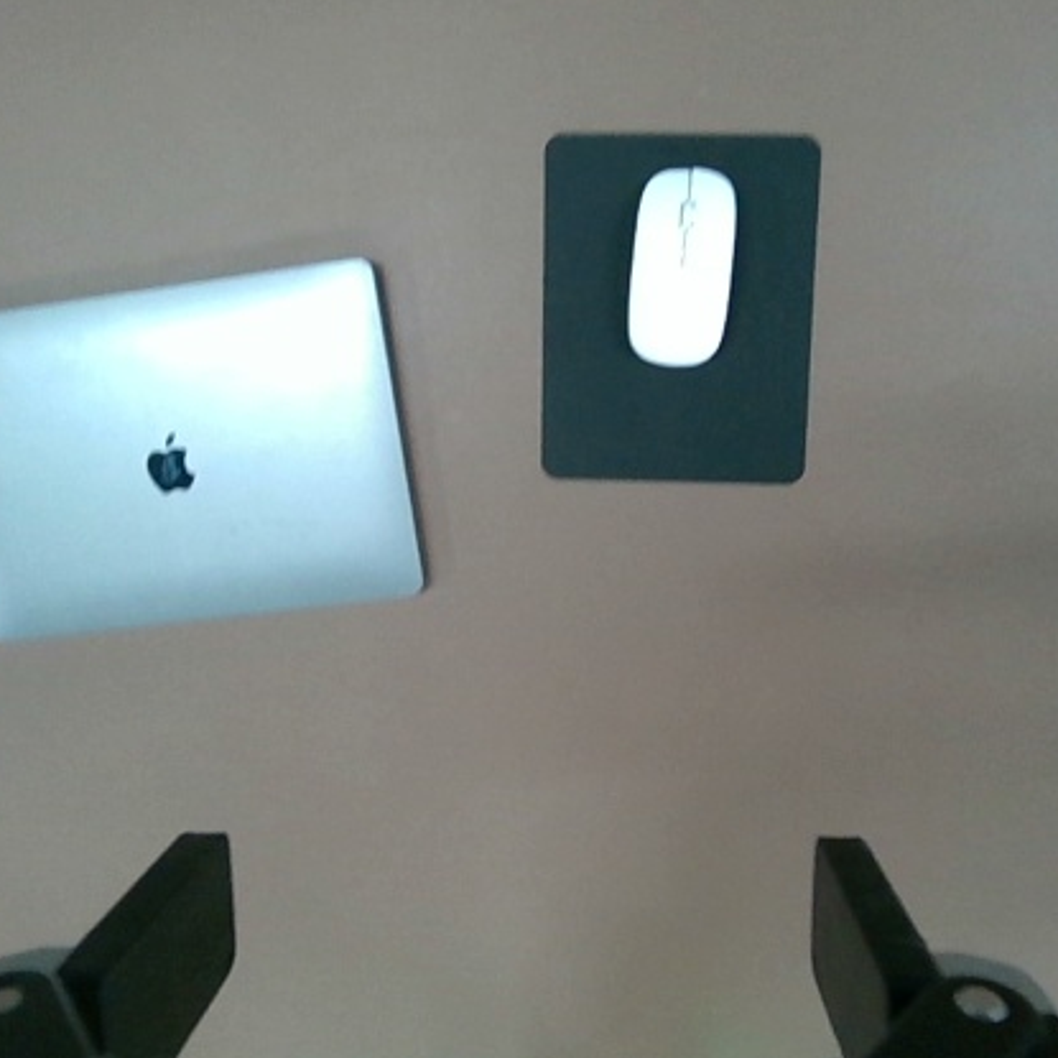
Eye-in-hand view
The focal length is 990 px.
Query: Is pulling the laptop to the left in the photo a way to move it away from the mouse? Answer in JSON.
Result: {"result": "yes"}
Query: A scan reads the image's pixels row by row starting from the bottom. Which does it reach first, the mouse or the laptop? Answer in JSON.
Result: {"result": "the laptop"}
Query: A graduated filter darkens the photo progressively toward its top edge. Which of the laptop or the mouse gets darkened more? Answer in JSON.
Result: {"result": "the mouse"}
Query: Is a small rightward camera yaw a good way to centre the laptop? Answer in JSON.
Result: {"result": "no"}
